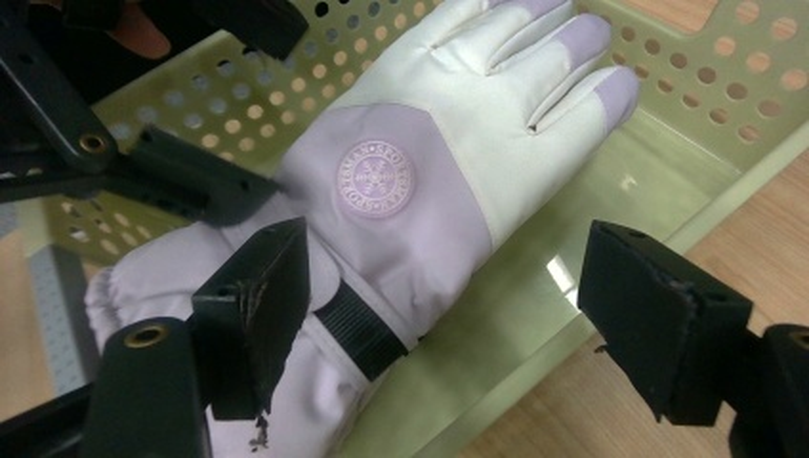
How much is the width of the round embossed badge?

Approx. 1.1 inches

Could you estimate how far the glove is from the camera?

Approx. 6.3 inches

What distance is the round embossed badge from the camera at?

Approx. 6.1 inches

